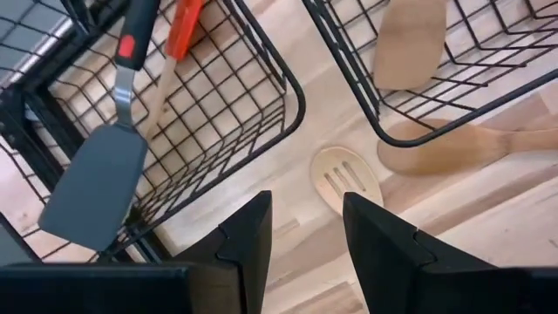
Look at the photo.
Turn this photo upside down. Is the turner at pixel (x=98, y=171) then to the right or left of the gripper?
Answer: right
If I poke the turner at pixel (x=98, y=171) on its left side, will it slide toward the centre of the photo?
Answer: yes
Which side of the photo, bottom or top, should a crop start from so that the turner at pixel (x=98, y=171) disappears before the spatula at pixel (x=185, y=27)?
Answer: bottom
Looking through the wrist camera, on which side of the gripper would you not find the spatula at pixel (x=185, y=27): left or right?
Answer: right
